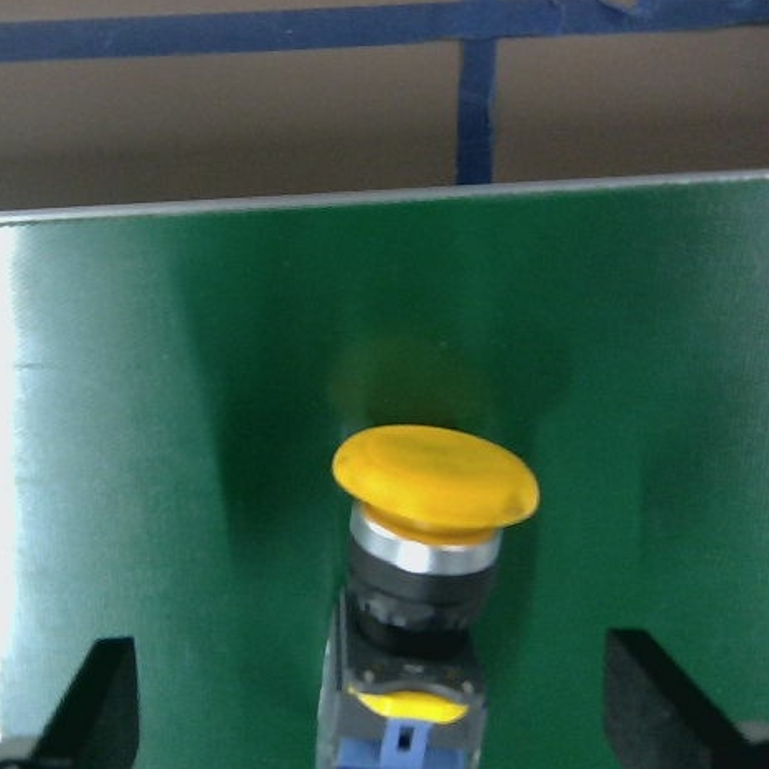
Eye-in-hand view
**Would a 0.5 inches slot accommodate the yellow button located at column 431, row 484 widthwise?**
nope

**The yellow button located at column 431, row 484 is how far from the camera? Answer in inches. No need to be exact.**
6 inches

